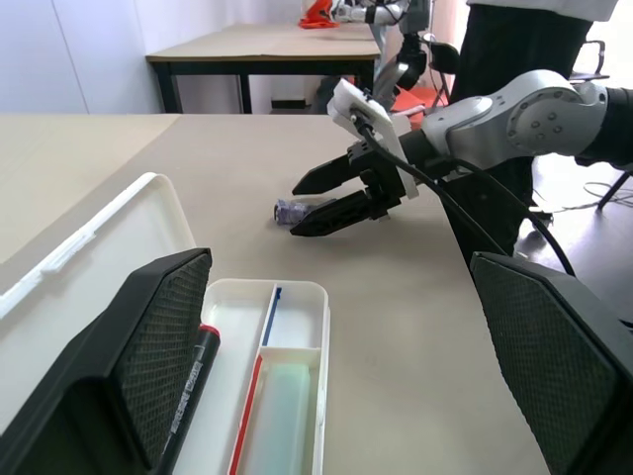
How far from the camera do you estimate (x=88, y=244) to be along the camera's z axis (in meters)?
0.178

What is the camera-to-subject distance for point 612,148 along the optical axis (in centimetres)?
30.6

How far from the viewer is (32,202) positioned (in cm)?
43.6

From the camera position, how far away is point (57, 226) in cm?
39.0

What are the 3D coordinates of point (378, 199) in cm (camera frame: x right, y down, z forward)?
(5.3, -3.3, 32.5)

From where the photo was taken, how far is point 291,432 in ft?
0.639

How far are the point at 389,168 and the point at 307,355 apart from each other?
16.2 centimetres

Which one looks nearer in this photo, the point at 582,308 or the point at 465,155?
the point at 582,308

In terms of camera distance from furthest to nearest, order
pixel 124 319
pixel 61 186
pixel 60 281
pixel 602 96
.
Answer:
1. pixel 61 186
2. pixel 602 96
3. pixel 60 281
4. pixel 124 319

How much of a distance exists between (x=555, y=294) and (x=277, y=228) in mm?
314

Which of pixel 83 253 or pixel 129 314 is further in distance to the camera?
pixel 83 253

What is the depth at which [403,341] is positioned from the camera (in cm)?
25.1

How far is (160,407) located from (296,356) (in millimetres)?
162

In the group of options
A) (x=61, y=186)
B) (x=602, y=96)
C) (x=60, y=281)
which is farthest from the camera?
(x=61, y=186)

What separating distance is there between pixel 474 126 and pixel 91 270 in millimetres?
282

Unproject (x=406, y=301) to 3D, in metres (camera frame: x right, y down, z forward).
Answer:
(0.068, 0.045, 0.284)

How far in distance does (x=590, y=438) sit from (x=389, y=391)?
0.554 ft

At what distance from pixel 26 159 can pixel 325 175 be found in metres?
0.451

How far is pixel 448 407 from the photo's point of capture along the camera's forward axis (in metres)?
0.211

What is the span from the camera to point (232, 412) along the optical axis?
20.3 centimetres

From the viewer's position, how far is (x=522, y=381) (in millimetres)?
78

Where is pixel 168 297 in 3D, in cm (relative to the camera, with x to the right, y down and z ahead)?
(-2.8, 1.1, 7.6)

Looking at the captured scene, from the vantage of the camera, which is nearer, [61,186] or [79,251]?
[79,251]
